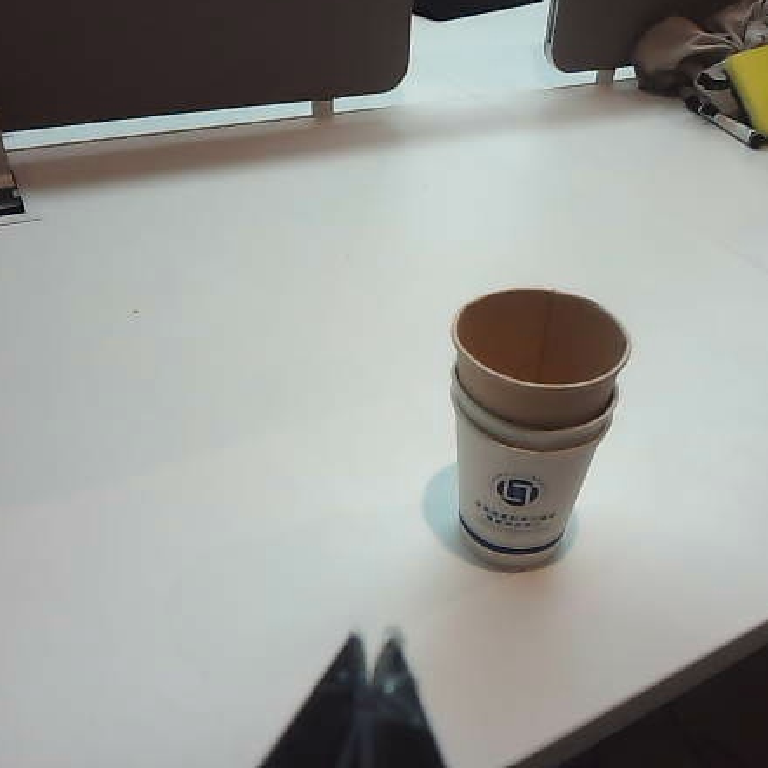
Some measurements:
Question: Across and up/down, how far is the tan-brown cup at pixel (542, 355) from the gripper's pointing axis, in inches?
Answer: Right: 2.0 inches, down: 4.0 inches.

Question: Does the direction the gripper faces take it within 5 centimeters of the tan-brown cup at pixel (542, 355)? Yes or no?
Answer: No.

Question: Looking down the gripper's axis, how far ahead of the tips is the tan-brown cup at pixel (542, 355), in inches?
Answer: Around 10.3 inches.

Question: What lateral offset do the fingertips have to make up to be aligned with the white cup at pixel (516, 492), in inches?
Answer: Right: 1.5 inches.

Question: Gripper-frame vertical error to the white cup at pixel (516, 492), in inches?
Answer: Down: 5.6 inches.

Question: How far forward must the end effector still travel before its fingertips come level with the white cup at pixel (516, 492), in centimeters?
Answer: Around 20.9 centimeters.

